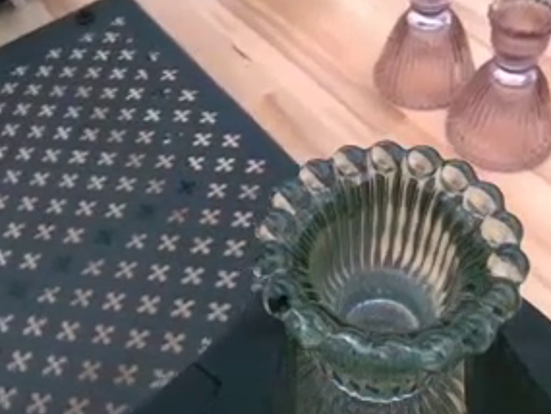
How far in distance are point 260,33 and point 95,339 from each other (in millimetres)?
346

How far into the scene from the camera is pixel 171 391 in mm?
70

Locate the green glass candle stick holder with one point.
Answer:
[389, 267]

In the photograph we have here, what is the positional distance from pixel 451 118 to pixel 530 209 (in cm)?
7.9

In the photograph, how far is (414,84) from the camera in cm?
41.2

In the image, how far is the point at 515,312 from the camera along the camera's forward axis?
8.7cm

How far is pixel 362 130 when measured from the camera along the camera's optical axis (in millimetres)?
415

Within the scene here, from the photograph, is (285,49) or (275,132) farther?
(285,49)

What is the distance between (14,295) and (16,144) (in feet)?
0.226

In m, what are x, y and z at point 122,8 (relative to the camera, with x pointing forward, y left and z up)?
(0.293, 0.070, 0.092)

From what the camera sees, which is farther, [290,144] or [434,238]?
[290,144]

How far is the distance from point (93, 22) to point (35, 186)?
0.095 meters

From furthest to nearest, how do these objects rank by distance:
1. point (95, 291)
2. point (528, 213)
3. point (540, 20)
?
1. point (528, 213)
2. point (540, 20)
3. point (95, 291)

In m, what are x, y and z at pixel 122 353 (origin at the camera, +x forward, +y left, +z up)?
(0.188, 0.045, -0.043)

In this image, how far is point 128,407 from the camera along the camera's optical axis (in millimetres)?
177

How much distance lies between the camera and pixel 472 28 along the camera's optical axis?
18.21 inches

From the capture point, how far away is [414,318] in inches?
4.08

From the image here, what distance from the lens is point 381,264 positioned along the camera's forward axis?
0.105 metres
